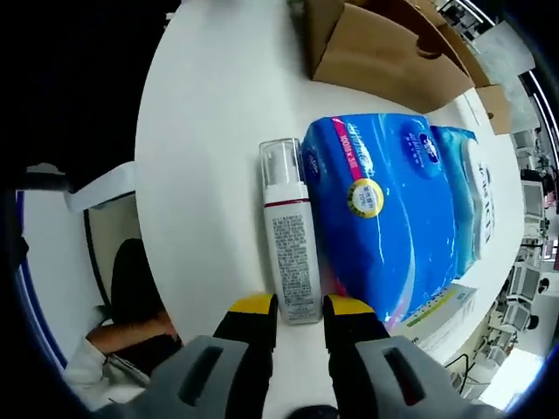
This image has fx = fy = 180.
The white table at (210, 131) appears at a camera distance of 129mm.
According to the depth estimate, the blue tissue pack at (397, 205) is 84mm from the camera.
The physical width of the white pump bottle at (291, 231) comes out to 27mm.
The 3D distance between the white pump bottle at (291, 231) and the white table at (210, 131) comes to 105mm.
